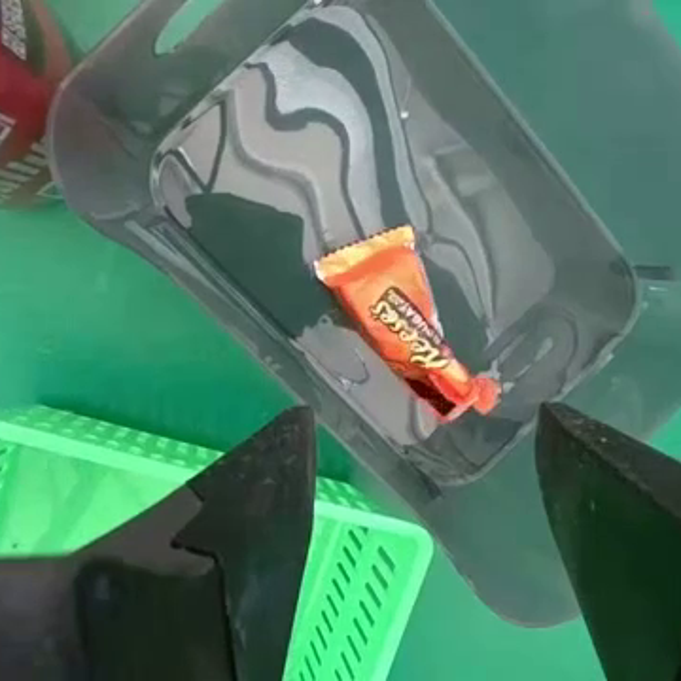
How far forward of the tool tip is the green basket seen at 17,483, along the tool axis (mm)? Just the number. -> 91
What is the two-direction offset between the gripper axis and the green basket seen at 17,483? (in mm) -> left 133 and down 70
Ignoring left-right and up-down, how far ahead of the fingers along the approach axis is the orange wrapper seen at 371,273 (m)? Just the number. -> 0.11
